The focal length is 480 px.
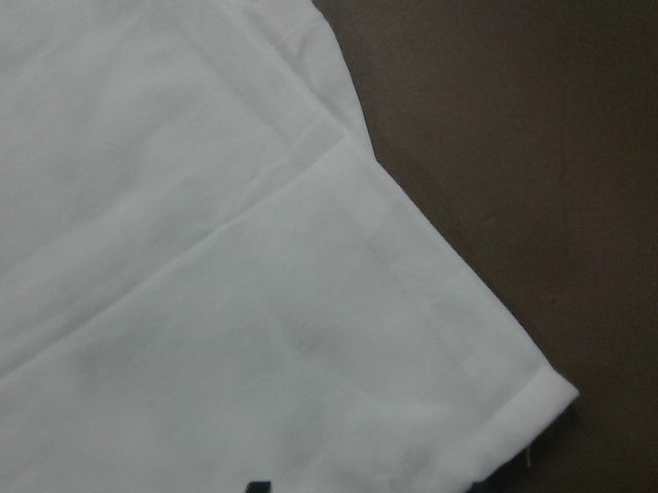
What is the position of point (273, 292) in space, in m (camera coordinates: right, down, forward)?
(-0.021, 0.018, 0.182)

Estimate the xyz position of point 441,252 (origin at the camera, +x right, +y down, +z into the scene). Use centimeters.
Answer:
(4.1, 0.3, 17.3)

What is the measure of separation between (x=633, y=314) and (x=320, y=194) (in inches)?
4.61

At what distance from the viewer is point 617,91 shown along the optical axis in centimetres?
17.7

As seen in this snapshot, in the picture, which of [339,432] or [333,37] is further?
[333,37]

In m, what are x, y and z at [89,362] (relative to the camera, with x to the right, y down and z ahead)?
(-0.095, 0.046, 0.188)

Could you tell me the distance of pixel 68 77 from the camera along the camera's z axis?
8.88 inches

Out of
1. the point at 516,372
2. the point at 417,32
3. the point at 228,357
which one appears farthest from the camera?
the point at 417,32

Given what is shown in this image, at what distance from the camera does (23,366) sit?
193 millimetres

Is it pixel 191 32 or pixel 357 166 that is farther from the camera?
pixel 191 32

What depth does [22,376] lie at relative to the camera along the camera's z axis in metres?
0.192

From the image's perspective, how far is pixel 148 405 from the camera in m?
0.180

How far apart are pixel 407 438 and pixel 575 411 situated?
0.180 feet

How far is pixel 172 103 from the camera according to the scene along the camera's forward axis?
211 mm

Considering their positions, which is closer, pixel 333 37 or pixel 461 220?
pixel 461 220

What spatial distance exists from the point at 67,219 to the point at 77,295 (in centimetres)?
3.5

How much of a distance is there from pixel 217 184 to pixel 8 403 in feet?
0.399

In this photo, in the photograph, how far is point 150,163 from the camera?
206 mm

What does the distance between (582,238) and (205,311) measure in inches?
5.55

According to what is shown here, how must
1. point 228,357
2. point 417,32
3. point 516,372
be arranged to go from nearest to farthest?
point 516,372, point 228,357, point 417,32

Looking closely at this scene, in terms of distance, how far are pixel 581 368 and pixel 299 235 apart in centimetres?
10.8

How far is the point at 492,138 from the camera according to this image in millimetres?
182

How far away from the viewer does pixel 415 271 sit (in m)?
0.173
